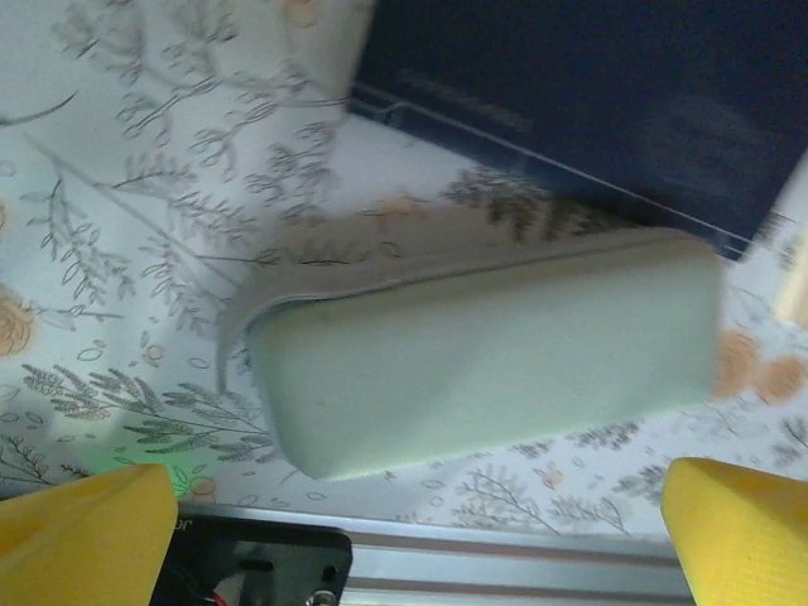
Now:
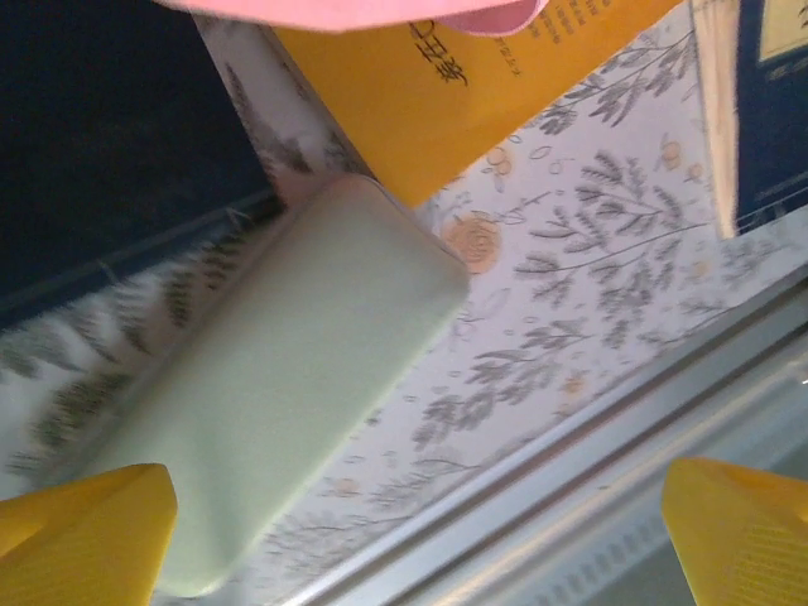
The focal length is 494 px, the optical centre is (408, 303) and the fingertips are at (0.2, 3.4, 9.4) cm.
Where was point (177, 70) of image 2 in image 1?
[796, 121]
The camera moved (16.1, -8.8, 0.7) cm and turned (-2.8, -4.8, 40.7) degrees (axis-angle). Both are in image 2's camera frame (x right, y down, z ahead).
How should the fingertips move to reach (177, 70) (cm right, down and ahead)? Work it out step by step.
Same point in image 1: (796, 121)
Lens distortion: small
With the camera's turn undone = (796, 121) rotated by (2.8, 4.8, -40.7) degrees = (630, -162)
Shift in x = 630 - 177 = 453 px
Pixels from centre = 630 - 408 = 222 px
Depth = (focal length * move right - pixels from centre * move ahead) / shift = (494 * 16.1 - 222 * 0.7) / 453 = (7953.4 - 155.4) / 453 = 7798 / 453 = 17.2 cm
Right of the camera: about -8.2 cm
Down from the camera: about -8.3 cm
Offset = (right, down, depth) - fingertips = (-8.2, -8.3, 17.2) - (0.2, 3.4, 9.4) = (-8.4, -11.7, 7.8) cm
Between the fingers? no
